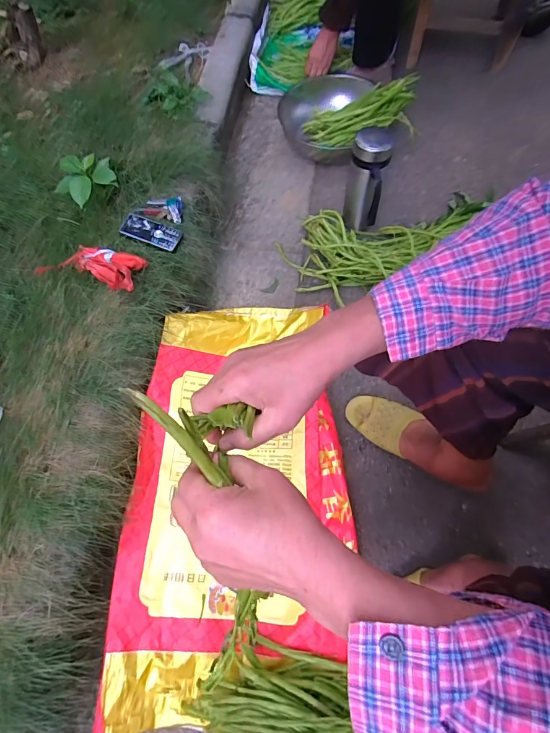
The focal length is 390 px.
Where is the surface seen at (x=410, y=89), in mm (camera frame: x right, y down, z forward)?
(340, -699, 963)

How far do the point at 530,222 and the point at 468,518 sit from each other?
573mm

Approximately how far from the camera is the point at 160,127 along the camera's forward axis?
920mm

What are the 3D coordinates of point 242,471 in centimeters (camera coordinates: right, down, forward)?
(-2.6, 8.2, 30.4)

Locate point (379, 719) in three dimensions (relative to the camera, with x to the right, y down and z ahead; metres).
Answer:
(0.055, 0.187, 0.212)

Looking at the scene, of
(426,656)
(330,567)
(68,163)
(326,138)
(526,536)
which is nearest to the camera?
(426,656)

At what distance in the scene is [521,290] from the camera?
297 millimetres

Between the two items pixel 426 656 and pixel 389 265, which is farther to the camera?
pixel 389 265

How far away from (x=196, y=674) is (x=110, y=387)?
470mm

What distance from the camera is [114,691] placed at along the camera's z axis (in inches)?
22.11

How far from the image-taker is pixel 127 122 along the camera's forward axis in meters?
1.009

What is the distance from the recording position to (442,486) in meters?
0.703

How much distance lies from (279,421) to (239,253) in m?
0.747

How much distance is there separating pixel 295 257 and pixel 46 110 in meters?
0.937

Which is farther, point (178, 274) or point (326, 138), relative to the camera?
point (326, 138)

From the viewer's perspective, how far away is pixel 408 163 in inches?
42.05

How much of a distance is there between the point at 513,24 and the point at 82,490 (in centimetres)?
149.1

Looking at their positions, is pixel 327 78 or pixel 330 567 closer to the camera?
pixel 330 567

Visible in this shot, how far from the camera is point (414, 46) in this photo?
4.013 ft

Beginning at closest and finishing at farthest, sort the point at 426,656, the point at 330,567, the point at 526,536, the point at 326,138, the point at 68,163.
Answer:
the point at 426,656 < the point at 330,567 < the point at 526,536 < the point at 68,163 < the point at 326,138

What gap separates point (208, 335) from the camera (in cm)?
79.4

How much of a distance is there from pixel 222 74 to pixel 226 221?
471 mm

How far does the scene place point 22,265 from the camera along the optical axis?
0.846 metres
